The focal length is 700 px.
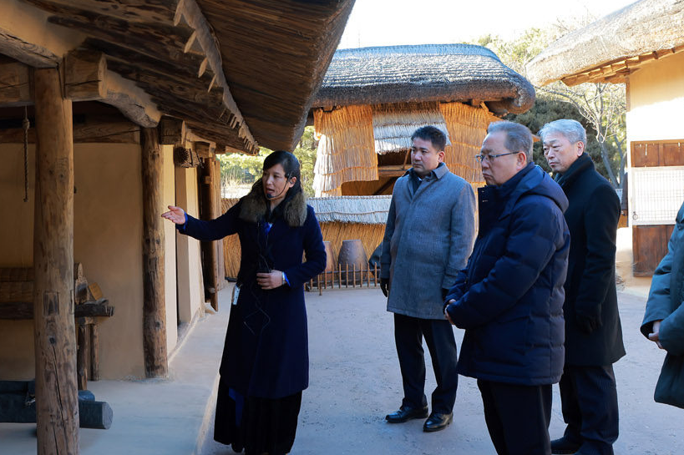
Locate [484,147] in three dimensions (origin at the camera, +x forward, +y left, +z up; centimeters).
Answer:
(322, -64, 36)

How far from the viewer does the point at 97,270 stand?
18.3 ft

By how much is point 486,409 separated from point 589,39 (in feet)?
30.5

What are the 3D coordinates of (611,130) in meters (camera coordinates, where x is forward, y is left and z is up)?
(23.37, -8.57, 3.13)

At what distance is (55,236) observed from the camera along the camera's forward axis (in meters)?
3.03

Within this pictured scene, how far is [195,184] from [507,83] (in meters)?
7.45

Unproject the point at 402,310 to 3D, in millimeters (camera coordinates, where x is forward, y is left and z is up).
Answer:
(4608, -386, -540)

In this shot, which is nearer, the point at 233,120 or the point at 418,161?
the point at 418,161

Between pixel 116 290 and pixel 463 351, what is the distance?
3368 millimetres

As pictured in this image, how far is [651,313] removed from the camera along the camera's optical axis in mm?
2749

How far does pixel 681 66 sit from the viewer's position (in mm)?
10333

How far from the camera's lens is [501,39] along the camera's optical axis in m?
26.7

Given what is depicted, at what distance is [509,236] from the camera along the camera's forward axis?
305cm

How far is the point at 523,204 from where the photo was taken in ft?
9.86

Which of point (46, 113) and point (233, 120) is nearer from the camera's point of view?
point (46, 113)

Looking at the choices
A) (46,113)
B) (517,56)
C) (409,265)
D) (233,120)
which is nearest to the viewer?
(46,113)

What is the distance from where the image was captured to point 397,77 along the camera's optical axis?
13.9 meters

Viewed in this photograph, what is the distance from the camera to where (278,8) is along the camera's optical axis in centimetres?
264

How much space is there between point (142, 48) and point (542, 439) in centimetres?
243

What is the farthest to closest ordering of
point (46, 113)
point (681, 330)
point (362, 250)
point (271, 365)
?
point (362, 250)
point (271, 365)
point (46, 113)
point (681, 330)

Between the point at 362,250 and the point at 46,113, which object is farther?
the point at 362,250

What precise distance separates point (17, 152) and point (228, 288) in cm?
704

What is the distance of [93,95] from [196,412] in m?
2.51
